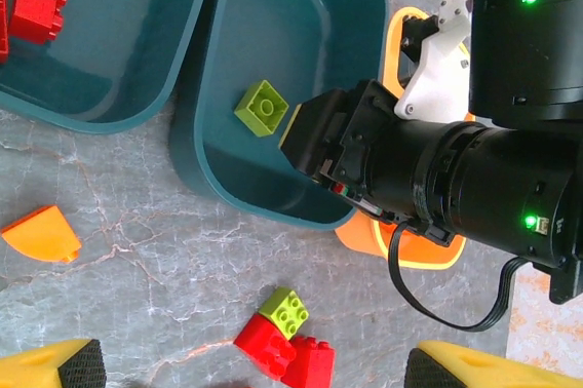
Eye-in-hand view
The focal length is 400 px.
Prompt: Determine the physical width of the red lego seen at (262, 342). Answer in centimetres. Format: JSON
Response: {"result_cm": 3}

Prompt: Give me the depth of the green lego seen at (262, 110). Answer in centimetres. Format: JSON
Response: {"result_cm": 32}

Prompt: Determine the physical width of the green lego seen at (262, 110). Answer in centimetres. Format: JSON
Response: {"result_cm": 4}

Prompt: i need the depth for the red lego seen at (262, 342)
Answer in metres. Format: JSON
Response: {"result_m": 0.34}

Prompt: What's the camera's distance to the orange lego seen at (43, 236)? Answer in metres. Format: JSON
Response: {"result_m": 0.23}

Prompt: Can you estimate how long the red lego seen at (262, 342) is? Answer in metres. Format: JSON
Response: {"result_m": 0.05}

